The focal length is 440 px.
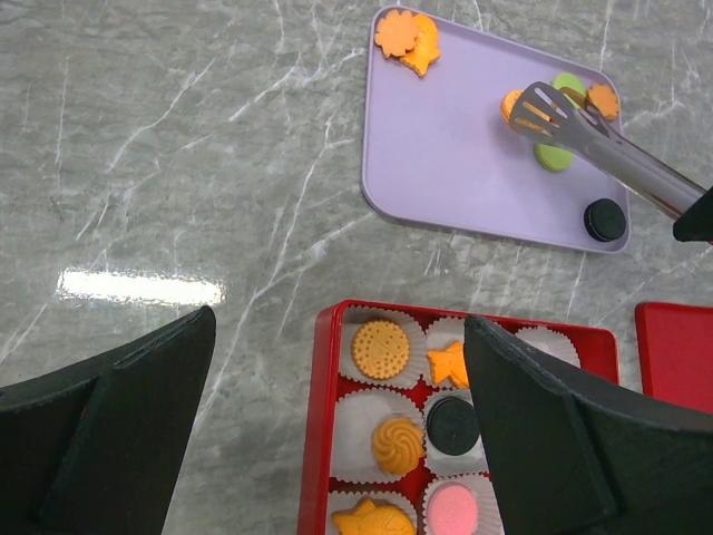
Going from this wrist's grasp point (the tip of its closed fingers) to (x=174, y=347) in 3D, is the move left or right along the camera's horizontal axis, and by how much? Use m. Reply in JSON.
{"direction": "left", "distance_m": 0.043}

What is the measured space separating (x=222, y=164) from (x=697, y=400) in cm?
54.2

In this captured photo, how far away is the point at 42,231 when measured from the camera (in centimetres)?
30.6

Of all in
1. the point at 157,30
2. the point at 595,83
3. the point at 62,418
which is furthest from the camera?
the point at 595,83

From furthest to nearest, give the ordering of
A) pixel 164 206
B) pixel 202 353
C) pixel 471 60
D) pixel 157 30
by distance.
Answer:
pixel 471 60
pixel 157 30
pixel 164 206
pixel 202 353

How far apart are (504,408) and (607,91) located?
517 mm

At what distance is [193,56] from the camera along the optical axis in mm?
365

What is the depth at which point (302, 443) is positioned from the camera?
1.096ft

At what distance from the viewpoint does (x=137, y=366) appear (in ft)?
0.319

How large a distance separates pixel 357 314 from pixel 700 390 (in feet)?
1.327

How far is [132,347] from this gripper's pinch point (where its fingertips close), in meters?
0.065

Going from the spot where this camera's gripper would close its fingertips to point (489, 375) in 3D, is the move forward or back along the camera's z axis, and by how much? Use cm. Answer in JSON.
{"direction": "back", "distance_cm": 2.8}

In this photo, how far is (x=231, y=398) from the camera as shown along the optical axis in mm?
324

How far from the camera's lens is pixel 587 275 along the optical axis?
453 millimetres

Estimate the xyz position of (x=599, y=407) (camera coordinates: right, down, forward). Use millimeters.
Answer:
(41, 23, 72)

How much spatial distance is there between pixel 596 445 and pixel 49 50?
0.426 m

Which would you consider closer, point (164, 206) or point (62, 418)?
point (62, 418)

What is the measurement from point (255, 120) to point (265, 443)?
0.262 metres

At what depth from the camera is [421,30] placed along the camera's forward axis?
42.1 centimetres

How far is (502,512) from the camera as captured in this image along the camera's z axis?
0.110 m

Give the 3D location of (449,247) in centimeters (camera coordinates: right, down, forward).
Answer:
(8.8, -2.1, 40.7)

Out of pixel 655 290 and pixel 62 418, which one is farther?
pixel 655 290

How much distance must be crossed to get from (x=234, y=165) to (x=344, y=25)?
186 mm

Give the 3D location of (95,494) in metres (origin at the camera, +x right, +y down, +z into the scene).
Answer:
(-0.050, 0.043, 0.082)

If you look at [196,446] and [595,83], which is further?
[595,83]

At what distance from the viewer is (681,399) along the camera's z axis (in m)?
0.459

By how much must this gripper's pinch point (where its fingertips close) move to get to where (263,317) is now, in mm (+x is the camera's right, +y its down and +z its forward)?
(-66, 19, 193)
